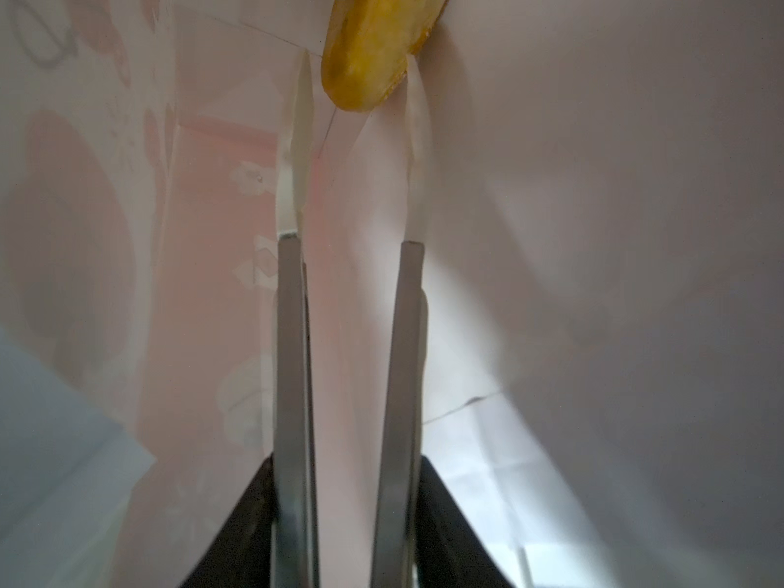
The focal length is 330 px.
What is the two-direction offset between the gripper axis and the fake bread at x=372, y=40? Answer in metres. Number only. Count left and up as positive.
(-0.015, 0.113)
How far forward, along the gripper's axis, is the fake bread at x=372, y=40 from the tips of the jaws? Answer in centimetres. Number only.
11.7
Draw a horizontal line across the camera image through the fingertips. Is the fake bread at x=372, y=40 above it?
yes
